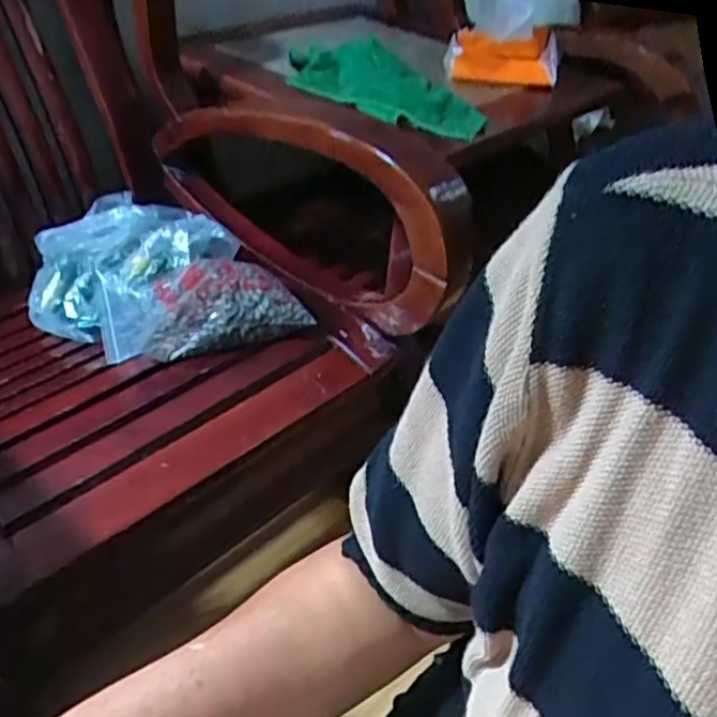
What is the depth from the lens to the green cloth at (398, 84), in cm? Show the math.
Edge pixels: (290, 50), (486, 123)
True span across the line of sight ≈ 27.1 cm
Span in the image = √((486 − 290)² + (123 − 50)²) = 209 px
Focal length ≈ 700 px
Depth = focal length × true span ÷ span in the image = 700 × 27.1 ÷ 209 = 90.8 cm
